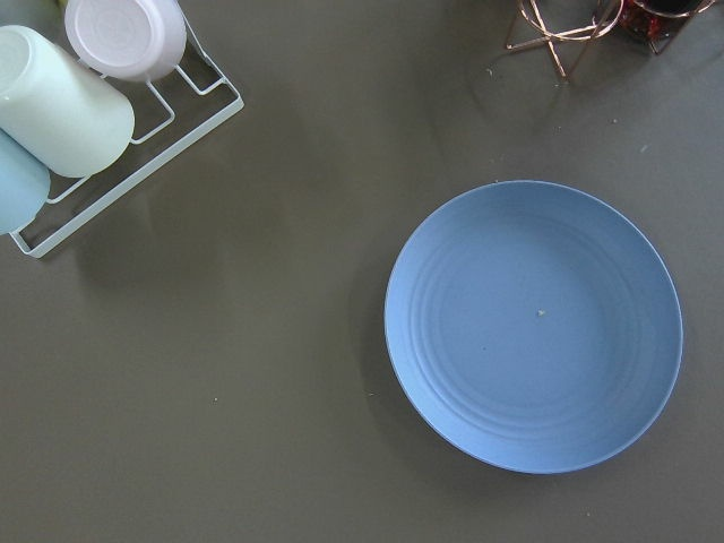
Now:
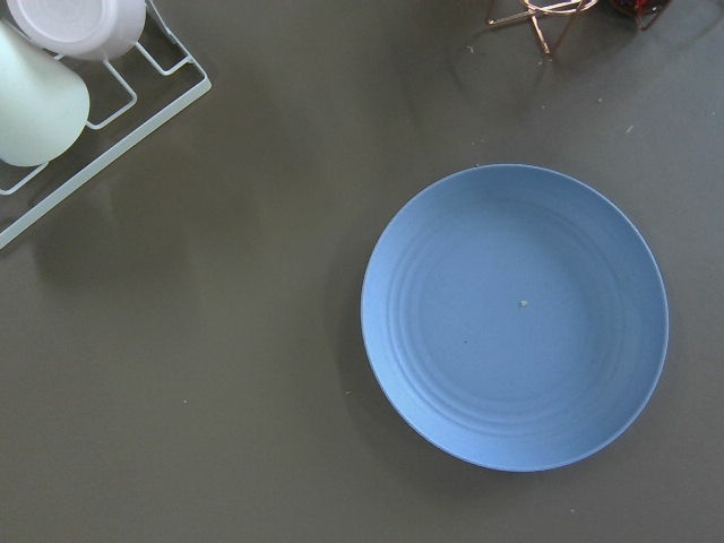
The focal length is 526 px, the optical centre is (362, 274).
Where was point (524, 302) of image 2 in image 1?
[541, 312]
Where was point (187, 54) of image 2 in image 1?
[221, 76]
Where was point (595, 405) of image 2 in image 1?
[610, 412]
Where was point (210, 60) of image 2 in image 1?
[243, 81]
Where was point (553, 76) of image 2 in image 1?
[569, 97]
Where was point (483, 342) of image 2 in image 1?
[501, 349]
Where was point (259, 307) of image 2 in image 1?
[287, 313]
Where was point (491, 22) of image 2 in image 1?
[509, 46]
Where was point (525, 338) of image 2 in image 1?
[542, 347]
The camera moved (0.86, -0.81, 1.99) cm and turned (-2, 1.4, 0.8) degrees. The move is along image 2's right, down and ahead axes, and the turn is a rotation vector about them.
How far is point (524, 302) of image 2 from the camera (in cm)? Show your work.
Match in image 1: (541, 312)
Lens distortion: small
Without the rotation = (541, 312) rotated by (2, -1.4, -0.8) degrees = (527, 291)
Disparity in y = 291 - 302 = -11 px
Pixels from centre = 291 - 274 = 17 px
Depth = (focal length * move down - pixels from centre * move ahead) / disparity = (526 * (-0.81) - 17 * 1.99) / (-11) = (-426.06 - 33.83) / (-11) = -459.89 / (-11) = 41.8 cm
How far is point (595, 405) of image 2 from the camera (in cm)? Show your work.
Match in image 1: (610, 412)
Lens distortion: small
Without the rotation = (610, 412) rotated by (2, -1.4, -0.8) degrees = (594, 388)
Disparity in y = 388 - 405 = -17 px
Pixels from centre = 388 - 274 = 114 px
Depth = (focal length * move down - pixels from centre * move ahead) / disparity = (526 * (-0.81) - 114 * 1.99) / (-17) = (-426.06 - 226.86) / (-17) = -652.92 / (-17) = 38.4 cm
